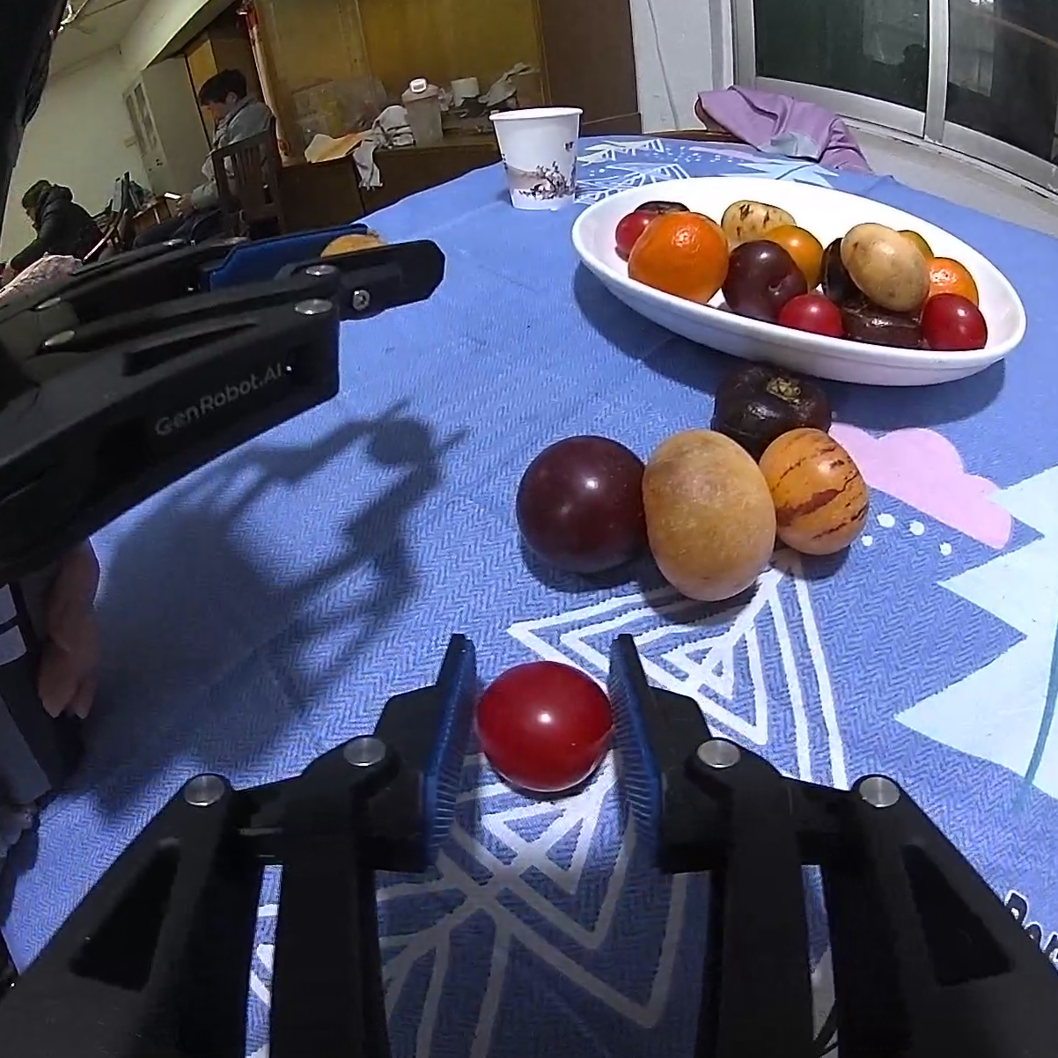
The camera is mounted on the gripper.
Using only one horizontal arrow key, which one, right or left, walks a crosshair from the tan fruit near (707, 525) onto the red tomato near (542, 727)?
=> left
The gripper is over the red tomato near (542, 727) and must go to the tan fruit near (707, 525). Which way across the image should it move, right or left?
=> right
If this photo were flipped horizontally, left to right, would the dark brown fruit near (771, 412) be on the right or left side of the dark plum?
=> left
If a tool must reach the dark brown fruit near (771, 412) from the side facing the dark plum, is that right or left, from the camera's view?
=> left
